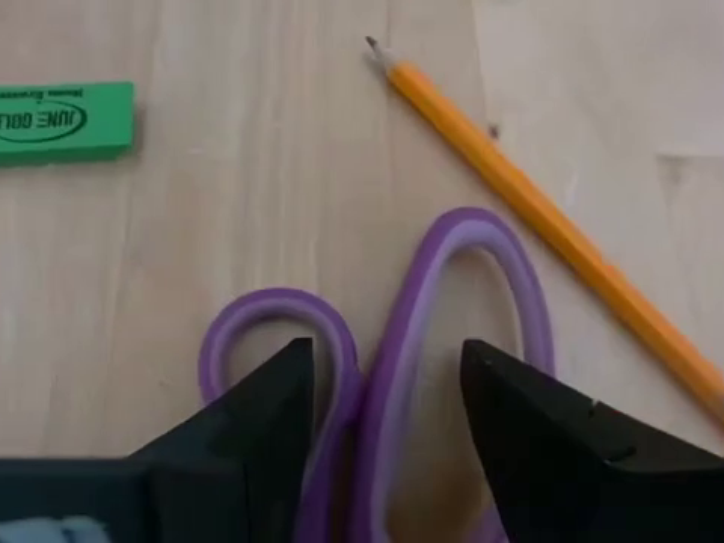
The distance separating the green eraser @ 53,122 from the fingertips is 0.100 meters.
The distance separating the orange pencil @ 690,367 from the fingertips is 0.070 meters.
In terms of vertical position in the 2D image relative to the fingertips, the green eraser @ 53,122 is further up.
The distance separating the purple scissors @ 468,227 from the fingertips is 0.036 meters.
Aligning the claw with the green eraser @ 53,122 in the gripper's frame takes 0.082 meters left and 0.048 meters up.
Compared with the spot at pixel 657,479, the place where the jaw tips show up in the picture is higher.
